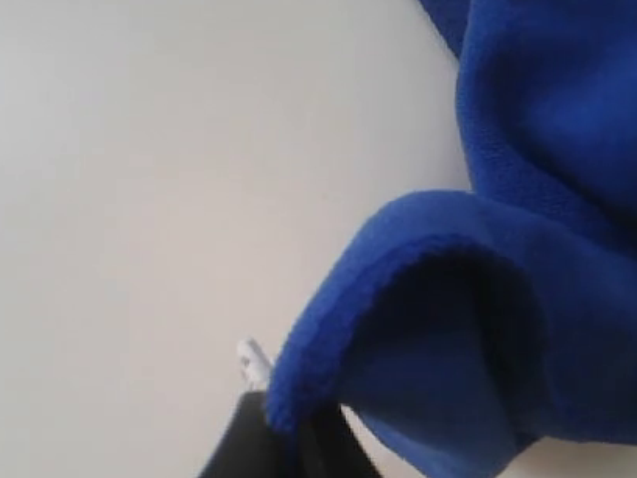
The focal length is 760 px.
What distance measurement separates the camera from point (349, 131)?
263 mm

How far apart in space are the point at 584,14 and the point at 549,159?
41 millimetres

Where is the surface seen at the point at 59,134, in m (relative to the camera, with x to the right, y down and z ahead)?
(-0.100, -0.040, 0.293)

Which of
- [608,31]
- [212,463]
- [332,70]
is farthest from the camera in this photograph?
[332,70]

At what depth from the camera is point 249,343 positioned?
27.8cm

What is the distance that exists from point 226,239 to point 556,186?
11.5cm

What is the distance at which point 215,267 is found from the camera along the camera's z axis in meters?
0.281

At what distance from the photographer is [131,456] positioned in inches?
11.68

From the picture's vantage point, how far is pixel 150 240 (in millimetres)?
287

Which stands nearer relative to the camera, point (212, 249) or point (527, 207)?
point (527, 207)

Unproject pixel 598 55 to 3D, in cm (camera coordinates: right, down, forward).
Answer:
(7.9, -5.2, 22.4)

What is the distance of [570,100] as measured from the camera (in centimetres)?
22.6

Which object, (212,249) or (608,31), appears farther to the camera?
(212,249)

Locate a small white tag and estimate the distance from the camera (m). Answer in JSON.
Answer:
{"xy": [253, 360], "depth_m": 0.276}

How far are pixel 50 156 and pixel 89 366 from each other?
0.276 ft

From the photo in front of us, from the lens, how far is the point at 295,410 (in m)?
0.106

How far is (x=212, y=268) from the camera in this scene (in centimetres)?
28.1

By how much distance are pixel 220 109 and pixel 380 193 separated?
0.216ft
